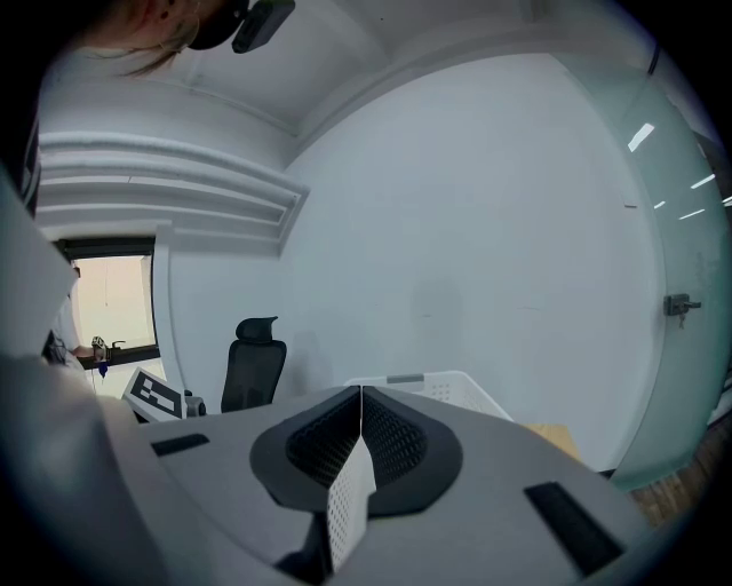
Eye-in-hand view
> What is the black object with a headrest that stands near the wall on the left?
It is an office chair.
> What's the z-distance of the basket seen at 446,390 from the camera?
32.6 cm
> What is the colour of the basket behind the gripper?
White.
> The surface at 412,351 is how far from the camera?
82.5 cm
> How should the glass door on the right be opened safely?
Gently, using its handle.
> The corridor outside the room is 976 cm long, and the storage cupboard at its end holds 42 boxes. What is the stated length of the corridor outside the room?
The corridor is stated to be 976 cm long.
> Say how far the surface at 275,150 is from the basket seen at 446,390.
219.3 cm
